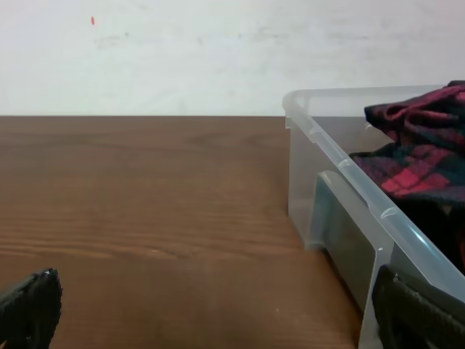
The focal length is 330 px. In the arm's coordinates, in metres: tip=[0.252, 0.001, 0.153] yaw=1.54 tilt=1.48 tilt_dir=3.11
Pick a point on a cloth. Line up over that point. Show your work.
Cloth: at (453, 170)
Spot straight below the gripper: below the image
Error right in the image: about 0.172 m
Error up in the image: about 0.131 m
Image right, in the arm's axes = (cos(yaw), sin(yaw)) = (cos(1.54), sin(1.54)) = (0.031, 1.000)
Image up, in the arm's axes = (-sin(yaw), cos(yaw)) = (-1.000, 0.031)
Move = error right * image right + error up * image up = 0.172 * (0.031, 1.000) + 0.131 * (-1.000, 0.031) = (-0.126, 0.176) m
Target = tip + move = (0.252, 0.001) + (-0.126, 0.176) = (0.126, 0.177) m
Distance to move = sqrt((-0.126)^2 + 0.176^2) = 0.216 m
Already lined up (within 0.02 m)? 0.216 >= 0.02, so no
